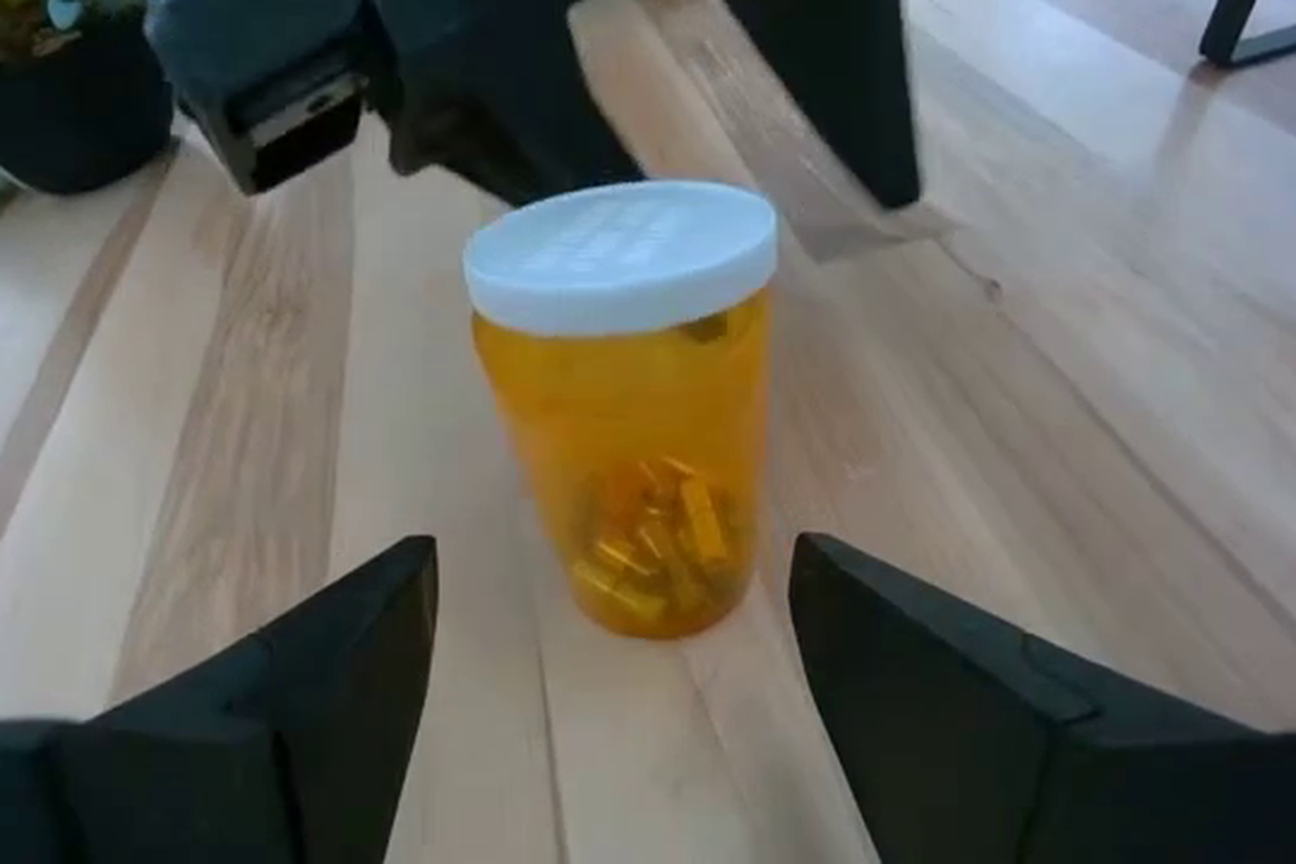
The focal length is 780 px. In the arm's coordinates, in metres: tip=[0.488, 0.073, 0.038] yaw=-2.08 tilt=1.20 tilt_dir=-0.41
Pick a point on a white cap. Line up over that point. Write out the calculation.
White cap: at (634, 255)
Going straight down, the gripper lands at: (659, 707)
Error right in the picture ~ 0.009 m, ignoring height (the point only appears left of the landing spot because of the viewpoint)
Error up in the picture ~ 0.025 m
Picture right, in the arm's axes = (cos(yaw), sin(yaw)) = (cos(-2.08), sin(-2.08)) = (-0.487, -0.873)
Picture up, in the arm's axes = (-sin(yaw), cos(yaw)) = (0.873, -0.487)
Move = error right * picture right + error up * picture up = 0.009 * (-0.487, -0.873) + 0.025 * (0.873, -0.487) = (0.017, -0.020) m
Goal = tip + move = (0.488, 0.073) + (0.017, -0.020) = (0.505, 0.053) m
Length of the move = sqrt(0.017**2 + (-0.020)**2) = 0.026 m
Lined up to begin with (within 0.02 m)? 0.026 >= 0.02, so no
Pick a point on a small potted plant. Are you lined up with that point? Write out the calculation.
Small potted plant: at (20, 82)
Going straight down, the gripper lands at: (659, 707)
Error right in the picture ~ -0.208 m
Error up in the picture ~ 0.238 m
Picture right, in the arm's axes = (cos(yaw), sin(yaw)) = (cos(-2.08), sin(-2.08)) = (-0.487, -0.873)
Picture up, in the arm's axes = (-sin(yaw), cos(yaw)) = (0.873, -0.487)
Move = error right * picture right + error up * picture up = -0.208 * (-0.487, -0.873) + 0.238 * (0.873, -0.487) = (0.309, 0.066) m
Goal = tip + move = (0.488, 0.073) + (0.309, 0.066) = (0.797, 0.139) m
Length of the move = sqrt(0.309**2 + 0.066**2) = 0.316 m
Lined up (within 0.02 m)? 0.316 >= 0.02, so no
